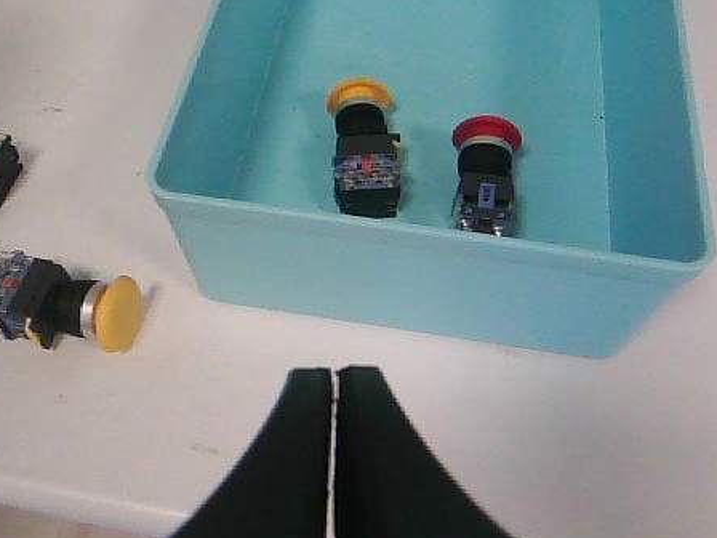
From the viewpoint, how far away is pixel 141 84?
0.501m

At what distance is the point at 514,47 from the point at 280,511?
1.609 ft

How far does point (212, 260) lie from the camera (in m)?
0.378

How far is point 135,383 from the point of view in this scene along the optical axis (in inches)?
15.50

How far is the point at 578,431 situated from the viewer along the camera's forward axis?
391 mm

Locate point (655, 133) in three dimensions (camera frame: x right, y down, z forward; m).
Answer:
(0.149, -0.068, 0.401)

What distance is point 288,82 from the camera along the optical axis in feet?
1.653

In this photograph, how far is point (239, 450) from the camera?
0.379 metres

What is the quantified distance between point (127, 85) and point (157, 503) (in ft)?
0.885

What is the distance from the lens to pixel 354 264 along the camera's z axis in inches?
14.16

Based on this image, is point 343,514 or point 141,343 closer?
point 343,514

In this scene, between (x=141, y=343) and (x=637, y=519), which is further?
(x=141, y=343)

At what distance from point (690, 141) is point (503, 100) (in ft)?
0.529

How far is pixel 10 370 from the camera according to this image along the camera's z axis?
0.394 meters

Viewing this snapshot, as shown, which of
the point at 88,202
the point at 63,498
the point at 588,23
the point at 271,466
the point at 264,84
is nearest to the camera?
the point at 271,466

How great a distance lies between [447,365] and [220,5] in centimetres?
21.6

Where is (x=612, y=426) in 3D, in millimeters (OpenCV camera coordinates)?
(123, 76, 393)

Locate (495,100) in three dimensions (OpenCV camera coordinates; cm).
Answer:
(8.6, -10.7, 49.8)

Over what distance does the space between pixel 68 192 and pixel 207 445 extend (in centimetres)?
17.7

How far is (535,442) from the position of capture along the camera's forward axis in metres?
0.388

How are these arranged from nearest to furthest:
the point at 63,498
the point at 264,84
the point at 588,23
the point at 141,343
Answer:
the point at 63,498, the point at 141,343, the point at 264,84, the point at 588,23

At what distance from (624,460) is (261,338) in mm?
186

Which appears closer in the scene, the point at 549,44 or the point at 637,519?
the point at 637,519
